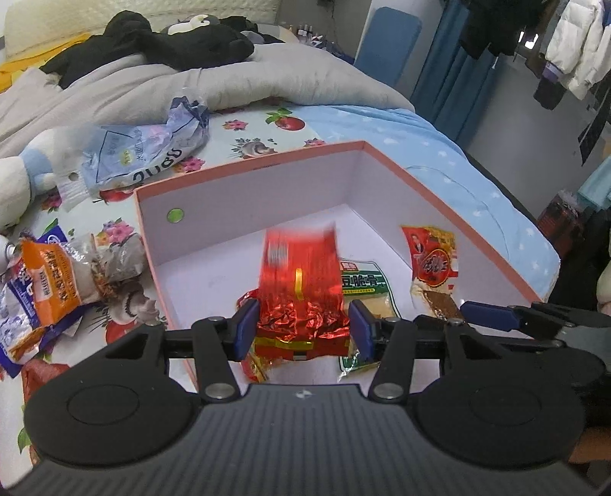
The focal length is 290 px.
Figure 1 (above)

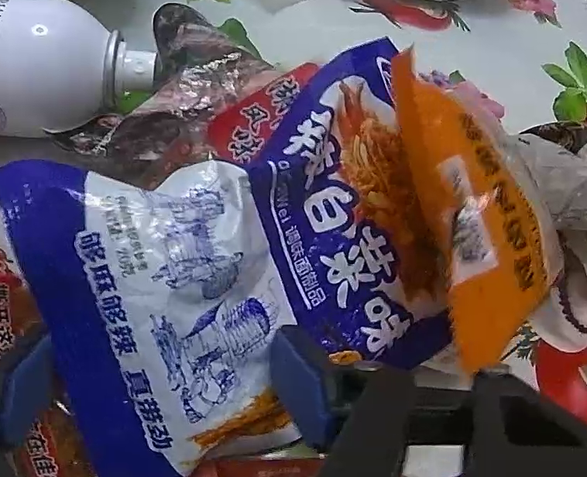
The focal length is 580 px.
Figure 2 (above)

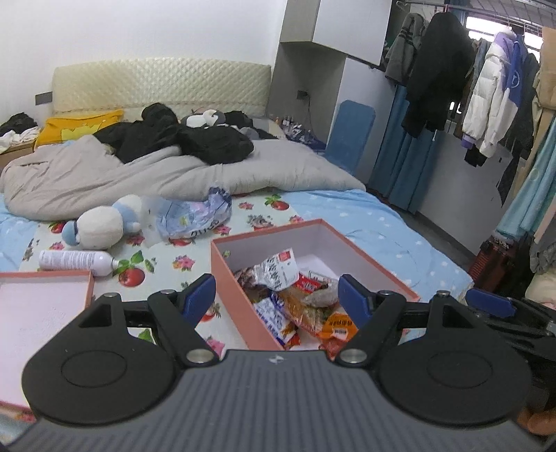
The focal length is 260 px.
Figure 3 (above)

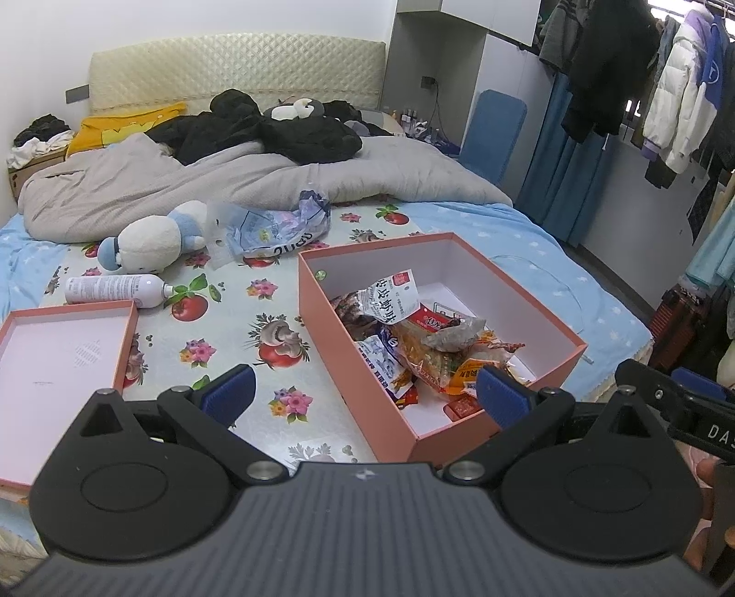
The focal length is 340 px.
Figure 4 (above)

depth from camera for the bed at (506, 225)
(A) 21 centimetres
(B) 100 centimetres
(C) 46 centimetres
B
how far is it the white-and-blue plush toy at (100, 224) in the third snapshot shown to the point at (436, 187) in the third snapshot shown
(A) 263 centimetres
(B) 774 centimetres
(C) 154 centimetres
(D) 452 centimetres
A
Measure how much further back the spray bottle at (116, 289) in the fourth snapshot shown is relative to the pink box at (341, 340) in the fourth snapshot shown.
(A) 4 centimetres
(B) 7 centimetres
B
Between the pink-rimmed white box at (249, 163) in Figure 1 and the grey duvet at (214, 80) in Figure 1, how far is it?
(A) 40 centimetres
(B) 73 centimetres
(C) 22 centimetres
A
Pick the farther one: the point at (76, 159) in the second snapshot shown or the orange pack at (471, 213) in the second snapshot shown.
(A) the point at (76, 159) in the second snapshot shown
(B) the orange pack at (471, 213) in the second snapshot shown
A
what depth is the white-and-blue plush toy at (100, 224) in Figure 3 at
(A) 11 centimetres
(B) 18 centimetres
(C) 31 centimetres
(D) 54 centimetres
D
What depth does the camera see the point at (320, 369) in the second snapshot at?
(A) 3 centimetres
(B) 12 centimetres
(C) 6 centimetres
B
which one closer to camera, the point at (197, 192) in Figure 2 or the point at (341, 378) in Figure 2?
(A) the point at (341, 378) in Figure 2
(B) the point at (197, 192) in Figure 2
A
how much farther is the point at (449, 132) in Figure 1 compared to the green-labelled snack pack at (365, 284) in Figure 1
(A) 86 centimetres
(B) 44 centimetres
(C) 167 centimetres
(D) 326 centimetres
C
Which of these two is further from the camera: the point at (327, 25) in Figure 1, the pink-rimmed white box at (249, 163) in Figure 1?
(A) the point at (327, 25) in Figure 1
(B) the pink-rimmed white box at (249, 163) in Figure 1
A
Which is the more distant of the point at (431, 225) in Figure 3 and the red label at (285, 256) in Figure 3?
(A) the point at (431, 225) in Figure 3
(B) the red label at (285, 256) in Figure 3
A
